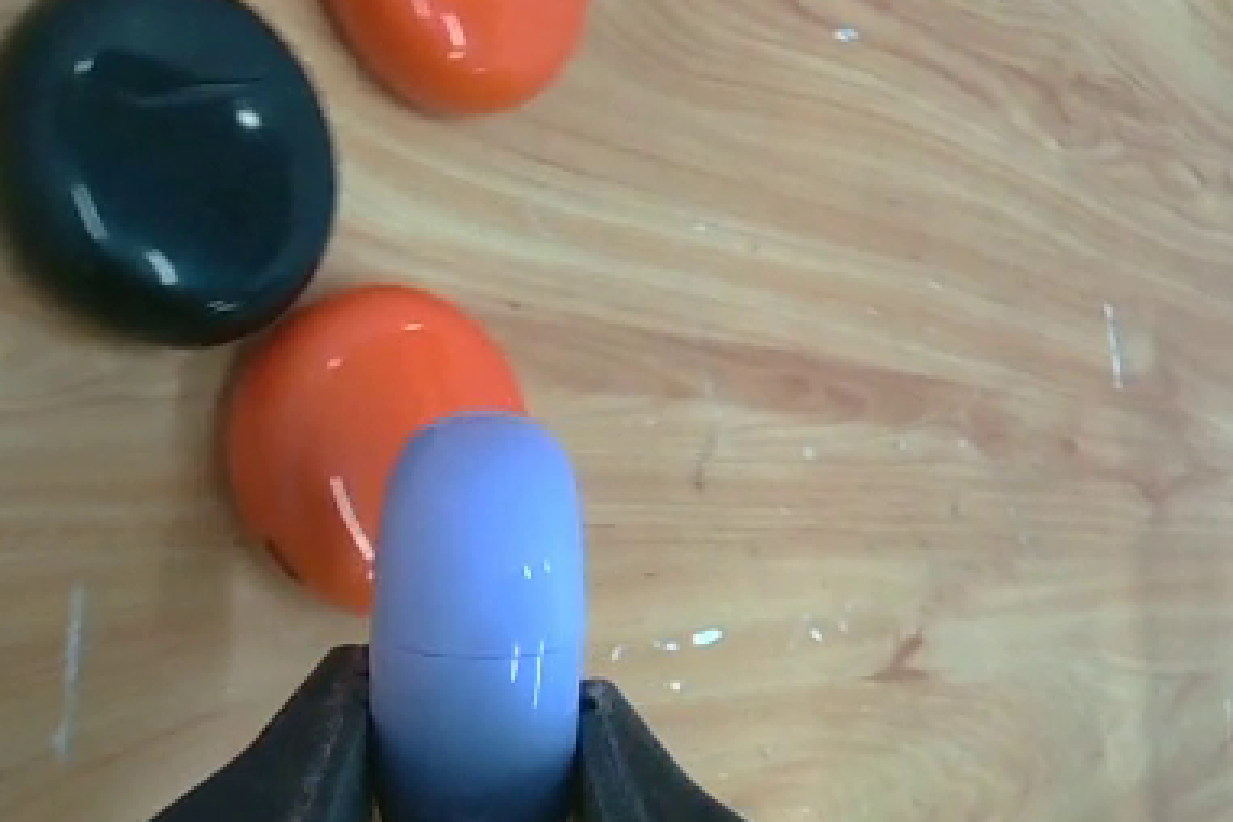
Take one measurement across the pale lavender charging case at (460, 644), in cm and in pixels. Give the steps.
Real span ≈ 1.9 cm
Endpoints: (374, 640), (581, 651)
Span in pixels = √((581 − 374)² + (651 − 640)²) = 207 px
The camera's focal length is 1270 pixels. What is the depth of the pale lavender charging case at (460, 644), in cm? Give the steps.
Depth = focal length × real span / span in pixels = 1270 × 1.9 / 207 = 11.7 cm
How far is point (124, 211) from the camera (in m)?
0.15
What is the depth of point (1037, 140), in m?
0.36
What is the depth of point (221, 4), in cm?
16.4
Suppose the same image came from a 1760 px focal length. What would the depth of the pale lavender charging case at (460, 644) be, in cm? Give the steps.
Depth = focal length × real span / span in pixels = 1760 × 1.9 / 207 = 16.2 cm
